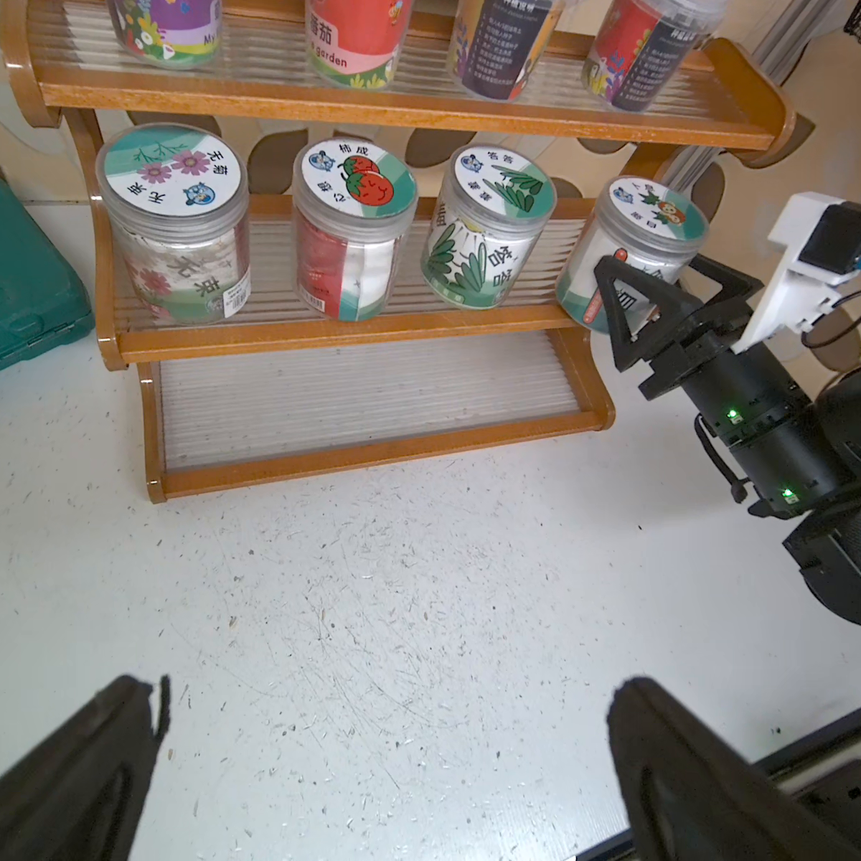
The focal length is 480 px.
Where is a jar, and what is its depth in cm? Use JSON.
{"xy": [170, 174], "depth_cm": 28.1}
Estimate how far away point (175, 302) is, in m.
0.33
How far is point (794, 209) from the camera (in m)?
0.29
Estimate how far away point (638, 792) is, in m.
0.09
